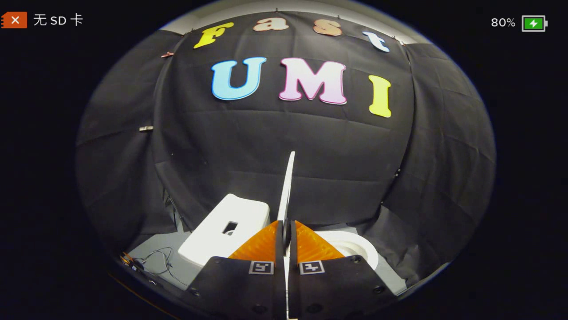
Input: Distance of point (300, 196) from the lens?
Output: 955 mm.
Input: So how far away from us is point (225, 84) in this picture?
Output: 683 mm.
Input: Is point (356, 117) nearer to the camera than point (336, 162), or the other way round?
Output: Point (356, 117).
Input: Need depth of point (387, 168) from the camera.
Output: 831 mm.
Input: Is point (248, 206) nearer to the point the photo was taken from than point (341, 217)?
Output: Yes.
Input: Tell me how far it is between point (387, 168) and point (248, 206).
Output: 927 mm.
